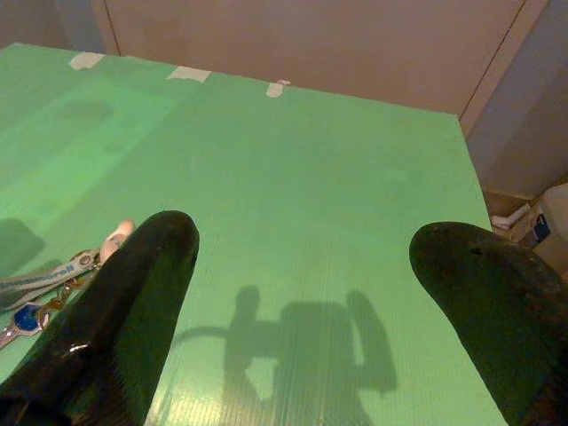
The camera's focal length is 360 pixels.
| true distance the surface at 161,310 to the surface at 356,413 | 181 mm. |
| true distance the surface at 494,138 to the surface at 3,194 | 997 mm. |
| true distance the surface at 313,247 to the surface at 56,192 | 228 mm. |
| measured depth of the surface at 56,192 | 312 mm. |
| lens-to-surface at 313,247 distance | 297 mm. |
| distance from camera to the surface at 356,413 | 211 mm. |
